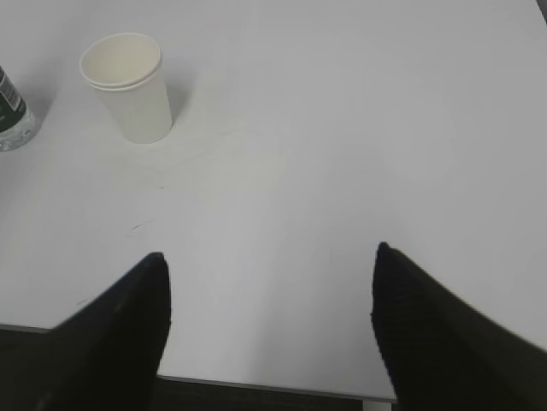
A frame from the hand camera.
In the end effector frame, what up/down move lines me up with the paper cup at (120, 64)? Answer in a sentence.
Nudge it 1.5 cm up.
Tell me whether the jaws would still fall short of the paper cup at (120, 64) once pushed 50 cm along their axis.
no
how far left-right is the barcode at (8, 92) relative to the hand
Tell me briefly.
Best guess: 24.6 cm to the left.
Check whether the bottle at (20, 126) sits less than 20 cm away from the jaw tips.
no
Which way is the paper cup at (120, 64), left or right of the gripper jaws? Tell me briefly.
My answer: left.
